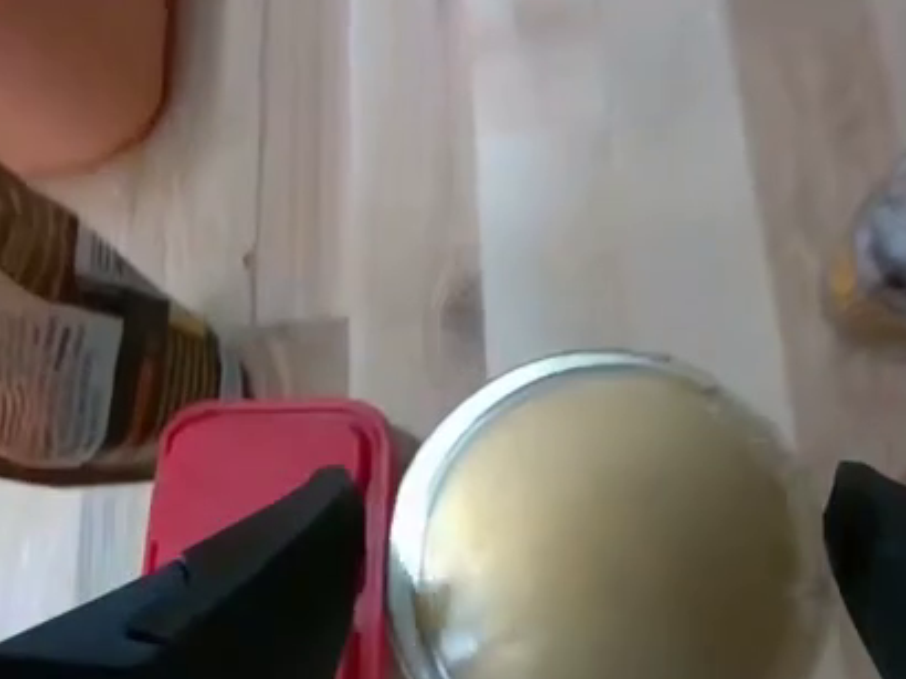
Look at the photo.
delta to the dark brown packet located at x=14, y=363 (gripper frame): Left by 4.9 inches, up by 0.2 inches and forward by 2.0 inches.
